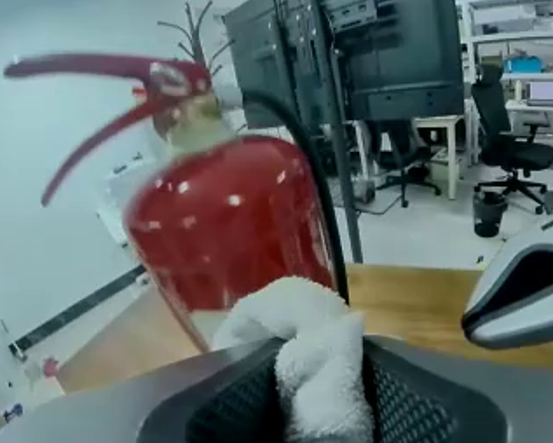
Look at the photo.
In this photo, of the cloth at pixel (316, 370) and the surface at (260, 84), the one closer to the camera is the cloth at pixel (316, 370).
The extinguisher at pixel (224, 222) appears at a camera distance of 0.13 meters.
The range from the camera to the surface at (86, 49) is 1.68 meters.
